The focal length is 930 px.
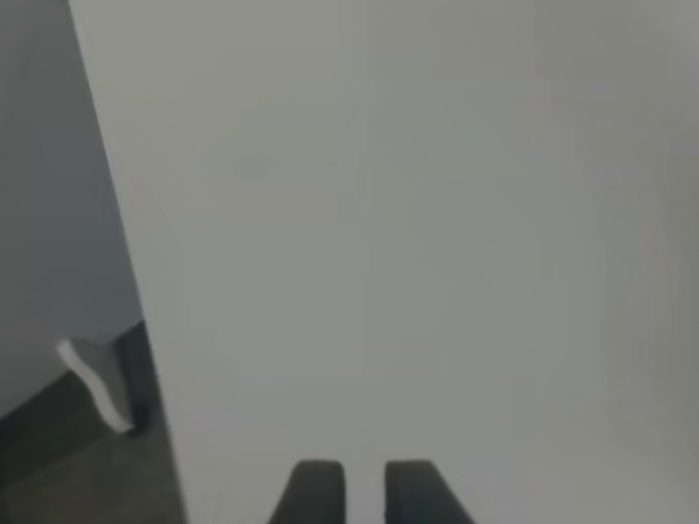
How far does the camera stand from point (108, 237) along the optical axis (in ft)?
3.366

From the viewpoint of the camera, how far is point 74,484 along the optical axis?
1.313 metres

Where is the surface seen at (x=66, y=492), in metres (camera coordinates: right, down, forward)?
(-0.397, 0.323, 1.319)

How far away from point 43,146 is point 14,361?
449 millimetres

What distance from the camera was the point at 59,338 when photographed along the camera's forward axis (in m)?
1.182

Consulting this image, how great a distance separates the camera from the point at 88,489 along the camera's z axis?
129.9cm

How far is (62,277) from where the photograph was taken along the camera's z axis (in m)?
1.058

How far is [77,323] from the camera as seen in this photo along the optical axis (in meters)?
1.173

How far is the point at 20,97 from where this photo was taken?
760 mm

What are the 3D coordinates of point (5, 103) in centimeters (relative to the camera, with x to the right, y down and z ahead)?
(-28.0, -12.9, 75.9)

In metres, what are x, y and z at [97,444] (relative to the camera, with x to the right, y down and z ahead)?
(-0.350, 0.254, 1.302)

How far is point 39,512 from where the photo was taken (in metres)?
1.340

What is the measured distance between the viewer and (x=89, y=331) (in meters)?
1.210
